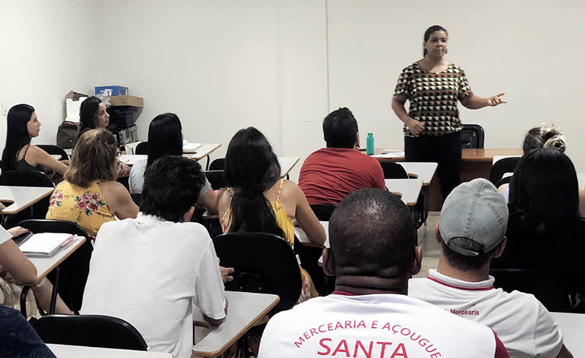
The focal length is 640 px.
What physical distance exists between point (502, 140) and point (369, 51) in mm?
1814

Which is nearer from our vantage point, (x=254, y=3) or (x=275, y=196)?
(x=275, y=196)

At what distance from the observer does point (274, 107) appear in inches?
308

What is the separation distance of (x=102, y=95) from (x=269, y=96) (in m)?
2.04

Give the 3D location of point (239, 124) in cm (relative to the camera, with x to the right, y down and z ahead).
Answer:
(-66, -68, 796)

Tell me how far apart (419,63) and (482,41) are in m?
2.46

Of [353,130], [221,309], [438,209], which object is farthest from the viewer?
[438,209]

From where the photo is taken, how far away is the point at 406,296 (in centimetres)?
121

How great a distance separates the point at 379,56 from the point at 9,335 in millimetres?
6867

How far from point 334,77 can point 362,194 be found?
631cm

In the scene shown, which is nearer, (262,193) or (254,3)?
(262,193)

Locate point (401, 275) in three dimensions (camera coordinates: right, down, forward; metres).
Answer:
(0.22, 0.20, 1.31)

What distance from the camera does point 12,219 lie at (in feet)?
13.6

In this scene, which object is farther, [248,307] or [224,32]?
[224,32]

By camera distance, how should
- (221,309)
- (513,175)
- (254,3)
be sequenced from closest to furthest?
1. (221,309)
2. (513,175)
3. (254,3)

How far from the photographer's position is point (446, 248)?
5.65 feet

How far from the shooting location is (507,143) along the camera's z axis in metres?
7.16

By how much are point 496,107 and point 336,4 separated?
7.15ft

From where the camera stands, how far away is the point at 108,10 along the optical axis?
8.12 m

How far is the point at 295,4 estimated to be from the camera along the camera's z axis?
7.55 meters

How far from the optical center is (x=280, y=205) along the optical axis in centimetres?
287

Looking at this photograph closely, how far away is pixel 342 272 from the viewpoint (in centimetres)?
132

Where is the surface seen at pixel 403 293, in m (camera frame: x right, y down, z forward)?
(0.23, 0.23, 1.31)
